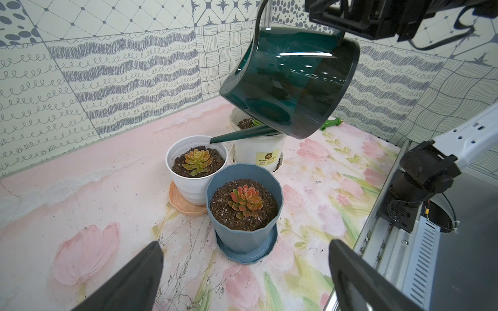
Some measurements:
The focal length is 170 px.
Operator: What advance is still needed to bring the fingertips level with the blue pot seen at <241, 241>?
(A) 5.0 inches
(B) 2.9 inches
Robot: A
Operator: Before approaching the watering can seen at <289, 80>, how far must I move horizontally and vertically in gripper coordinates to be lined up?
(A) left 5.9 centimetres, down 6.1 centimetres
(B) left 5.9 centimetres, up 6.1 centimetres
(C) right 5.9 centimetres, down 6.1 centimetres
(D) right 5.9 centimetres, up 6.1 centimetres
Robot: D
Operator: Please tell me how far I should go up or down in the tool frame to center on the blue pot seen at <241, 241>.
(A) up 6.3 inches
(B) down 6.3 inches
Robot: B
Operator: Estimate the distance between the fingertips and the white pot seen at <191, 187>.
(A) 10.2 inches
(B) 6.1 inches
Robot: A
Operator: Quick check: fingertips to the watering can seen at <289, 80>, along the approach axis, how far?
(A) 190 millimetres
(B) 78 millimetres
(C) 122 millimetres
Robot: A
